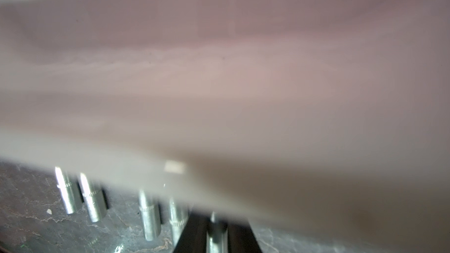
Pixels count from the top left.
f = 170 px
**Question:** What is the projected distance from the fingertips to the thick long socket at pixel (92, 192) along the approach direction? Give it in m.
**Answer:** Roughly 0.024 metres ahead of the tips.

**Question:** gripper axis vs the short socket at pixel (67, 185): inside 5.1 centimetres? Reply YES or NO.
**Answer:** NO

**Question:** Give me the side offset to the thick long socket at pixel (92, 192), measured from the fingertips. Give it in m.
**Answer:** Should be 0.094 metres to the left.

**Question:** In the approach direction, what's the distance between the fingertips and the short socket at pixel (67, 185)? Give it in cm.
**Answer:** Something like 3.2 centimetres.

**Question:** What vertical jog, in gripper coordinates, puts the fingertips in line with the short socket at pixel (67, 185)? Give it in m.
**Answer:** You'd move 0.020 metres down.

